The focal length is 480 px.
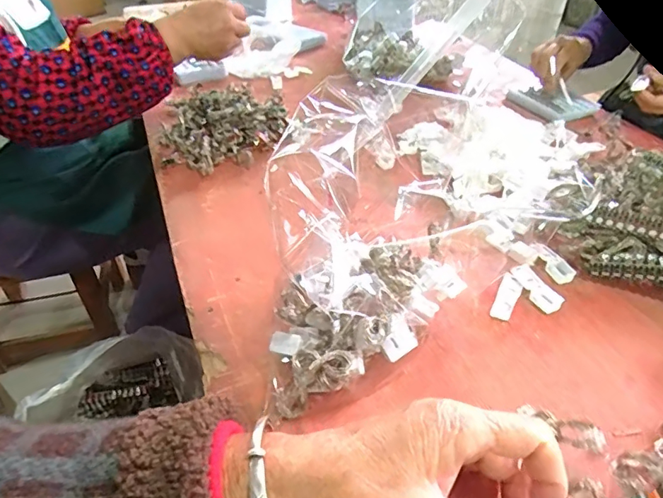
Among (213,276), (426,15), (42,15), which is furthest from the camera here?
(426,15)

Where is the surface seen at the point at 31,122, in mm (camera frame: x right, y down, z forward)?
(-379, -160, 604)

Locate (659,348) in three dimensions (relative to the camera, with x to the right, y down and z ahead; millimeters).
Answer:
(290, 88, 423)

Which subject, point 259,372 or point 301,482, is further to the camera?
point 259,372

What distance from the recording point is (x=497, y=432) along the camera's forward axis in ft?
0.694

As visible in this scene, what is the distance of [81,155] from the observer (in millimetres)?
799

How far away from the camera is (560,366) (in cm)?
40.2

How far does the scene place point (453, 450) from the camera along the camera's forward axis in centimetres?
20.7

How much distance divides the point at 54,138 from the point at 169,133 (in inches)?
5.84

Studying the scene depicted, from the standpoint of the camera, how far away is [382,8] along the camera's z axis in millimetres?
967

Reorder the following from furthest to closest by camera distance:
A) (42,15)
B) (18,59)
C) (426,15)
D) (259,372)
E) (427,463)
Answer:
(426,15) → (42,15) → (18,59) → (259,372) → (427,463)

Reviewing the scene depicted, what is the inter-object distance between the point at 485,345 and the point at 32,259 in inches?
28.97

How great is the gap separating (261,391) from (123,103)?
0.464 m

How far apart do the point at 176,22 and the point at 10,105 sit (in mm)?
235

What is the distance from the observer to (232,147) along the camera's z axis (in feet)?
2.228

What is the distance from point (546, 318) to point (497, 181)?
214 mm

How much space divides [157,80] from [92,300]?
0.585 meters

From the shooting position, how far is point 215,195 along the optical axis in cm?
61.3

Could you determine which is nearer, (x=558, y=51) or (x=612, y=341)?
(x=612, y=341)

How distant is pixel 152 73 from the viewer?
0.654m

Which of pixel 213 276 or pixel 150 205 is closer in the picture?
pixel 213 276

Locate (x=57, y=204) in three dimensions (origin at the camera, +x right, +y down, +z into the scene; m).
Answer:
(-0.442, -0.072, 0.773)

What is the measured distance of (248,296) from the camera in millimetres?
468
